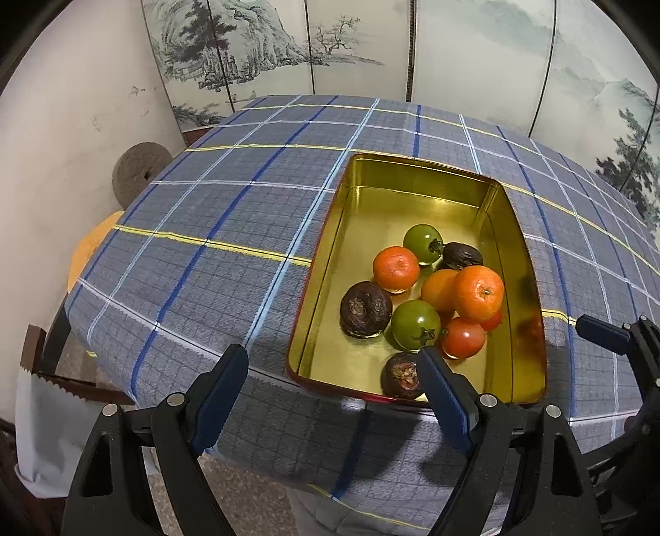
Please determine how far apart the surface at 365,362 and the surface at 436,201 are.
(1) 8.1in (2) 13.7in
(1)
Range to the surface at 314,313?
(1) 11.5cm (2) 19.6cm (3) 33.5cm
(2)
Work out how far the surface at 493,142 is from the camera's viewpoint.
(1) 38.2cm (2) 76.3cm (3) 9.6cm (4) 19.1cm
(1)
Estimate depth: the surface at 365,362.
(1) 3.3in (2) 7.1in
(2)
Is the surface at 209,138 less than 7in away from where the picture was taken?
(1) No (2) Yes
(1)
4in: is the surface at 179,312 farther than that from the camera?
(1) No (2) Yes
(2)
